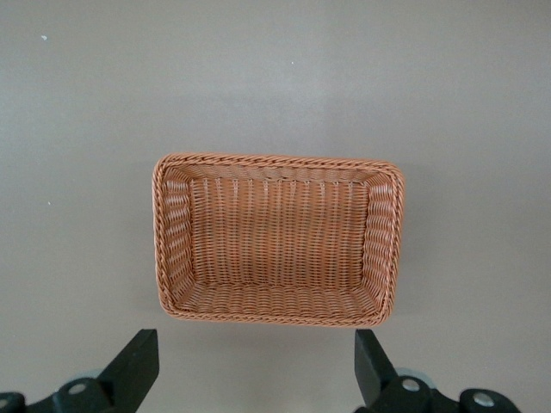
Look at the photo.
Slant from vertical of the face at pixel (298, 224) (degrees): 89 deg
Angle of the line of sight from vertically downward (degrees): 10 deg
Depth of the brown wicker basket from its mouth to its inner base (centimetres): 5.9 cm
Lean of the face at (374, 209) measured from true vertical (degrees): 23 deg
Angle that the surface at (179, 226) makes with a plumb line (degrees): 24 deg
